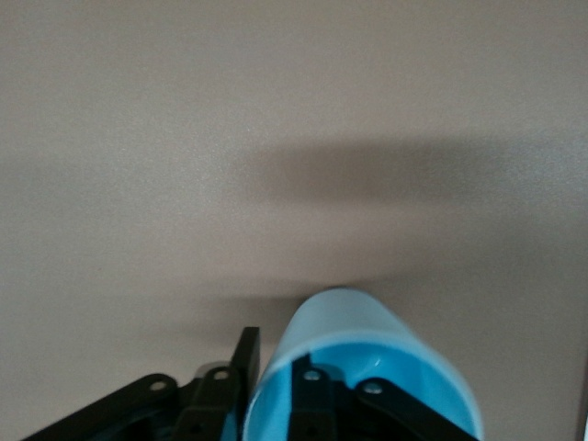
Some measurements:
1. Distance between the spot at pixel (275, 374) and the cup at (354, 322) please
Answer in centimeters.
Estimated: 3.9 centimeters.
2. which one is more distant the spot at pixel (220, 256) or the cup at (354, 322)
The farther one is the spot at pixel (220, 256).
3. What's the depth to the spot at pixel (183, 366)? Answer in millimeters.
202 millimeters, roughly.
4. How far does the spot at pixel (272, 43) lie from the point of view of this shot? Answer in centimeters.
Roughly 17.5 centimeters from the viewpoint.
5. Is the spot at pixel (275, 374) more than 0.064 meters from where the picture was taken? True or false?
True.
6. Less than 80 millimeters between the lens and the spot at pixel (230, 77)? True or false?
False.
